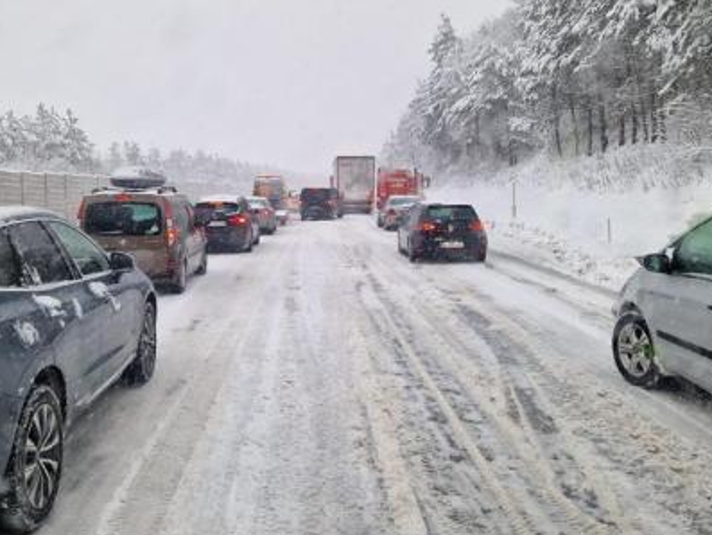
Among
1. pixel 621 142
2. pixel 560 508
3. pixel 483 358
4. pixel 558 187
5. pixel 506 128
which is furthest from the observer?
pixel 506 128

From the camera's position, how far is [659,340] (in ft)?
19.3

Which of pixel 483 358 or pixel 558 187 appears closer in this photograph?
pixel 483 358

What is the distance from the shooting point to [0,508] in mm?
3317

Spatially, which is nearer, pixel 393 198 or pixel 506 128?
pixel 393 198

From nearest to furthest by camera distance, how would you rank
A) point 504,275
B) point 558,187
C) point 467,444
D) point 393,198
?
point 467,444 < point 504,275 < point 393,198 < point 558,187

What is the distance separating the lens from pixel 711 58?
24.6 m

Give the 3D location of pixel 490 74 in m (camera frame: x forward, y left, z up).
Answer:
(55.38, -10.59, 15.27)

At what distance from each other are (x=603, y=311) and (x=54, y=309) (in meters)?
7.84

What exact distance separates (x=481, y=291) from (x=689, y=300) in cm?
647

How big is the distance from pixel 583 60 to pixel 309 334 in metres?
34.6

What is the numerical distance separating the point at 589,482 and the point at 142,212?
886cm

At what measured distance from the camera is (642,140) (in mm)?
38880

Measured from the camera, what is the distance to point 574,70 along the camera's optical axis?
3878 cm

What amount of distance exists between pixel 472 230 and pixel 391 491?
1263cm

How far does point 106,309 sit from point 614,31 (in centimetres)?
3387

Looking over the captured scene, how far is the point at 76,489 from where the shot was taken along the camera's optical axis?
405 cm

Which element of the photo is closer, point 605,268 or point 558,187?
point 605,268

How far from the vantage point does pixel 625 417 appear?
17.7ft

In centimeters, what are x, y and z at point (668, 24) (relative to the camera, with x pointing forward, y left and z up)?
(2525, -1108, 867)

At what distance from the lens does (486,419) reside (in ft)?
17.4

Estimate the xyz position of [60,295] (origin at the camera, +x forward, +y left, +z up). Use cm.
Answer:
(435, 189, -18)

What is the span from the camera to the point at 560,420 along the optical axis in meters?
5.31
